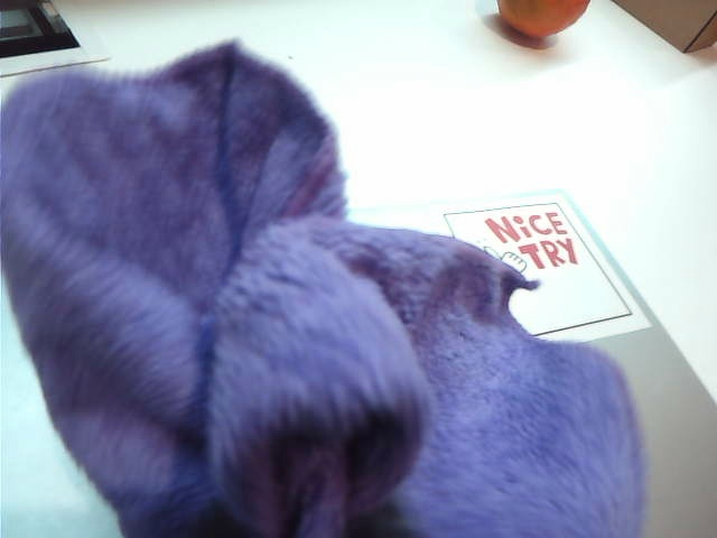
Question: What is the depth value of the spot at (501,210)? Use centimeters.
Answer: 27.9

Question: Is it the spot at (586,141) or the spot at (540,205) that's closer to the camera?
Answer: spot at (540,205)

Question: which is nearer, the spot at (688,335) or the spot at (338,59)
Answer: spot at (688,335)

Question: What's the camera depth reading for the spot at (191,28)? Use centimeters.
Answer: 33.8

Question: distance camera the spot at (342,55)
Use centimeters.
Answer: 36.3

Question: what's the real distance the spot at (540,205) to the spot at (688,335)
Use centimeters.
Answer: 10.9

